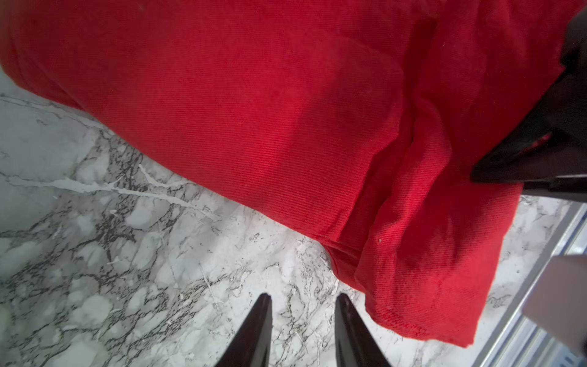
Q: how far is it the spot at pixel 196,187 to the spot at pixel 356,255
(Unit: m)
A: The spot at pixel 196,187 and the spot at pixel 356,255 sit about 0.142 metres from each other.
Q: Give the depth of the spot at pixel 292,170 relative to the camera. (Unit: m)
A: In this image, the depth of the spot at pixel 292,170 is roughly 0.153 metres.
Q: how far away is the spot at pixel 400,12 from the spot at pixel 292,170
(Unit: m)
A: Measured in 3D, the distance from the spot at pixel 292,170 to the spot at pixel 400,12 is 0.149 metres.
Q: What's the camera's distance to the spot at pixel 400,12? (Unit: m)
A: Along the camera's viewing axis, the spot at pixel 400,12 is 0.165 metres out.
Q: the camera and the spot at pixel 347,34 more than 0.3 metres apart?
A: No.
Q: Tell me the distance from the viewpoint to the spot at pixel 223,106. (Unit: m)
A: The depth of the spot at pixel 223,106 is 0.146 metres.
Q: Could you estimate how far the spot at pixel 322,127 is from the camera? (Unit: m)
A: The estimated depth of the spot at pixel 322,127 from the camera is 0.157 metres.
